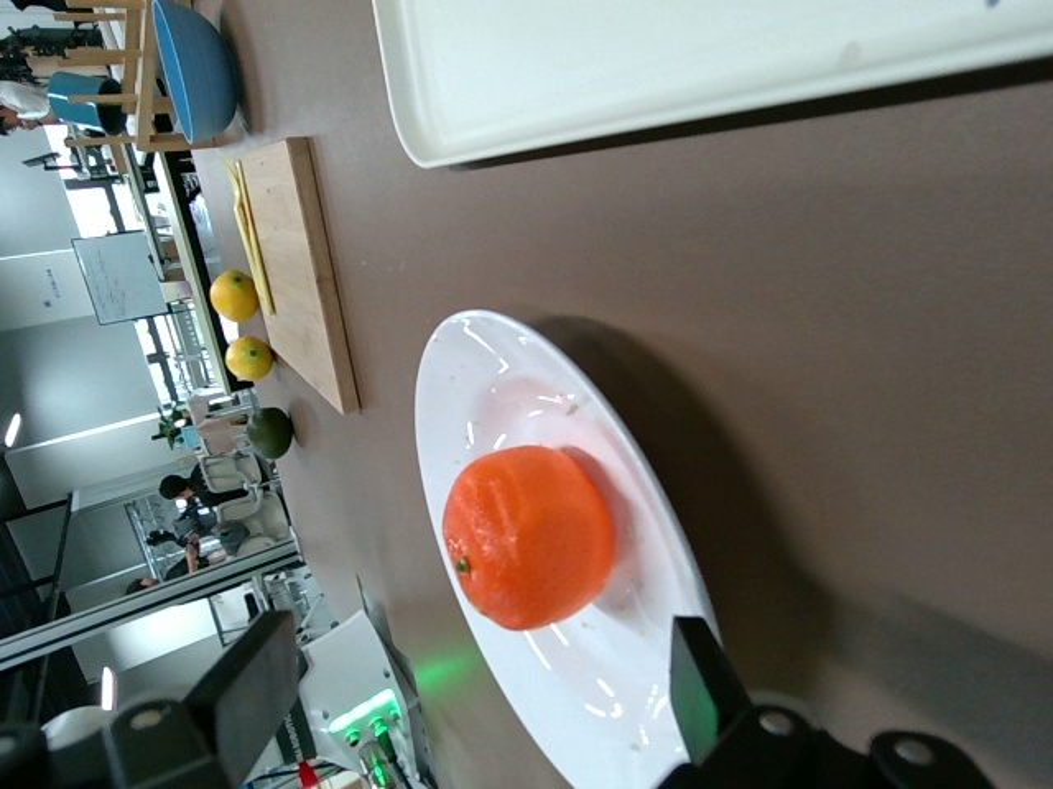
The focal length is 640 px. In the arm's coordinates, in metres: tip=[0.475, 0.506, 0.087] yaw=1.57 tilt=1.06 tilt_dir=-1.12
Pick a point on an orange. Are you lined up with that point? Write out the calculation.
Orange: pixel (528, 530)
Going straight down, the gripper lands at: (728, 508)
Offset right in the picture ~ -0.045 m
Offset up in the picture ~ -0.018 m
Picture right, in the arm's axes = (cos(yaw), sin(yaw)) = (cos(1.57), sin(1.57)) = (0.001, 1.000)
Picture up, in the arm's axes = (-sin(yaw), cos(yaw)) = (-1.000, 0.001)
Move = offset right * picture right + offset up * picture up = -0.045 * (0.001, 1.000) + (-0.018) * (-1.000, 0.001) = (0.018, -0.045) m
Target = tip + move = (0.475, 0.506) + (0.018, -0.045) = (0.493, 0.461) m
Distance to move = sqrt(0.018**2 + (-0.045)**2) = 0.048 m
Lined up (within 0.02 m)? 0.048 >= 0.02, so no
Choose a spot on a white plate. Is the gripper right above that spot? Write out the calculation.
White plate: pixel (583, 681)
Going straight down, the gripper lands at: (728, 508)
Offset right in the picture ~ -0.046 m
Offset up in the picture ~ -0.123 m
Picture right, in the arm's axes = (cos(yaw), sin(yaw)) = (cos(1.57), sin(1.57)) = (0.001, 1.000)
Picture up, in the arm's axes = (-sin(yaw), cos(yaw)) = (-1.000, 0.001)
Move = offset right * picture right + offset up * picture up = -0.046 * (0.001, 1.000) + (-0.123) * (-1.000, 0.001) = (0.123, -0.046) m
Target = tip + move = (0.475, 0.506) + (0.123, -0.046) = (0.598, 0.460) m
Distance to move = sqrt(0.123**2 + (-0.046)**2) = 0.131 m
Lined up (within 0.02 m)? 0.131 >= 0.02, so no
